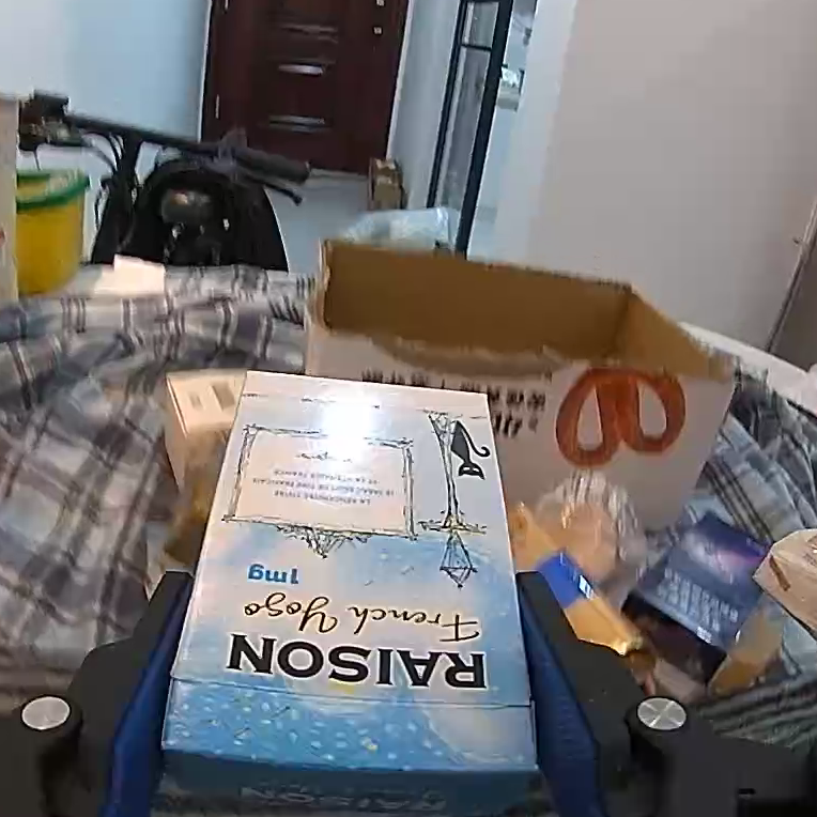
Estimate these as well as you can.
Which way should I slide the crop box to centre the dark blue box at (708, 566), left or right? right
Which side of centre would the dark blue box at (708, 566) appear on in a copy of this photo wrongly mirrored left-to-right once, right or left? left
